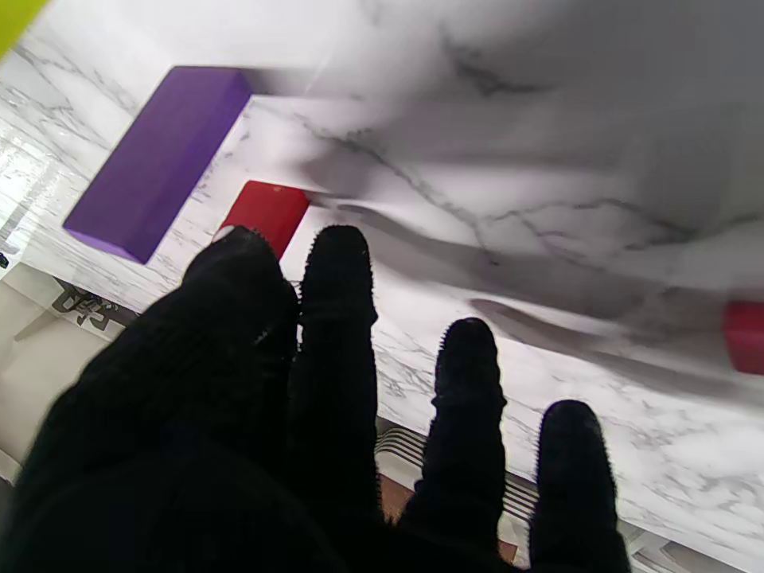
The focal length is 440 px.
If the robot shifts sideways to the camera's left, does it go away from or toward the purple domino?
Toward
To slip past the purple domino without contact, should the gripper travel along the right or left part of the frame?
Right
